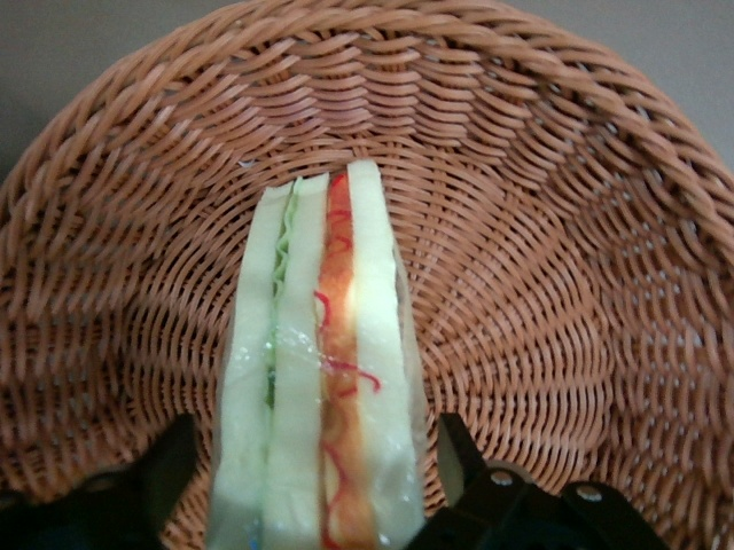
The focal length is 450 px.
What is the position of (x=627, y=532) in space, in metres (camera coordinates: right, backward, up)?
(0.051, -0.088, -0.050)

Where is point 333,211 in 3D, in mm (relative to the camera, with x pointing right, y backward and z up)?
(-13, -151, 24)

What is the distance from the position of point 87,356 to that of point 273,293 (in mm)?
98

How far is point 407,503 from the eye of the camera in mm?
114

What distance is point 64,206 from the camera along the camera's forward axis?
148 mm

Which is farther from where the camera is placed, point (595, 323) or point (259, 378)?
point (595, 323)

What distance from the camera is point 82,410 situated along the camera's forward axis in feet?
0.59

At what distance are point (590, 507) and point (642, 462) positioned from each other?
114 millimetres

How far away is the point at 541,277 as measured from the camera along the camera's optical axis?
0.624 ft

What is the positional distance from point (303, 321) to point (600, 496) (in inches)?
3.33

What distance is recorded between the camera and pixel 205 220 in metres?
0.18

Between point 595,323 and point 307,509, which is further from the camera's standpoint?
point 595,323

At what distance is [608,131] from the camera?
0.15 m

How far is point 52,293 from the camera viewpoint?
0.526 ft

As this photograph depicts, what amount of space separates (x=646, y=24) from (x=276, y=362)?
0.20m

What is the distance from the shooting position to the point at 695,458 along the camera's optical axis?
16.9 cm

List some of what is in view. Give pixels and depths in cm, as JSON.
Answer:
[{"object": "sandwich", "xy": [321, 378], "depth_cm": 12.2}, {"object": "basket", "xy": [551, 229], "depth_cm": 18.6}]

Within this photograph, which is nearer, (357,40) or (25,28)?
(357,40)
